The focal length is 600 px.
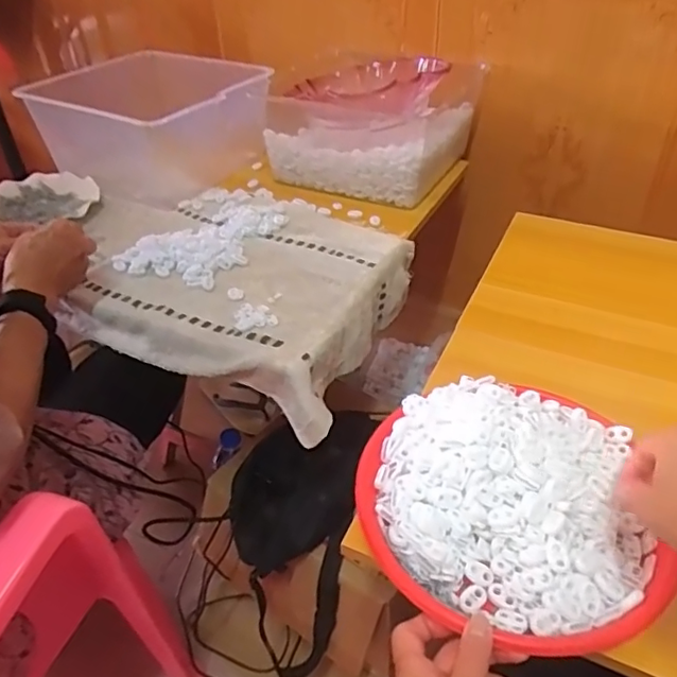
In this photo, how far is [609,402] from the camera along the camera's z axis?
61.6 cm

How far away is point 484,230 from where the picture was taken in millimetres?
1119

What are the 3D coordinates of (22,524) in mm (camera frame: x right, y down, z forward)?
(-254, 150, 485)

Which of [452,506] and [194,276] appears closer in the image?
[452,506]

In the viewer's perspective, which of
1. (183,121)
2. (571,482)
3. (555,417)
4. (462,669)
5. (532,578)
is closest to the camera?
(462,669)

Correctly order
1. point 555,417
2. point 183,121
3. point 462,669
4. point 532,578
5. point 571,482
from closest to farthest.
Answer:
point 462,669 < point 532,578 < point 571,482 < point 555,417 < point 183,121

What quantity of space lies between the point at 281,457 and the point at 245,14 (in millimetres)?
749

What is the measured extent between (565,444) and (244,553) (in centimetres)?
44.1

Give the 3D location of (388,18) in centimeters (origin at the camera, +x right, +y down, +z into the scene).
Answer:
(7.8, -49.7, 93.6)

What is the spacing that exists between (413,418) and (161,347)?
320 mm

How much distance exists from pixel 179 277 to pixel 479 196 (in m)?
0.592

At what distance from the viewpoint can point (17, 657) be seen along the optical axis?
1.720 feet

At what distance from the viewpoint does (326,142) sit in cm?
93.2

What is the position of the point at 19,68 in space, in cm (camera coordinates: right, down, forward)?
(-66.5, -56.4, 125.8)

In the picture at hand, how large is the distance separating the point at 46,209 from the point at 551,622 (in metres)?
0.819

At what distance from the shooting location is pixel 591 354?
2.168 ft

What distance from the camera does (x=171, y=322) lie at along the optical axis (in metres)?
0.688

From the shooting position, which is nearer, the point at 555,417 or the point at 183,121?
the point at 555,417

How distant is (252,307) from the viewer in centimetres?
69.0

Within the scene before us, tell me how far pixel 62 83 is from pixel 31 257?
0.384 metres

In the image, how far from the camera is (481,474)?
46.6cm

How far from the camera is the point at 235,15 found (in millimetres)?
1034
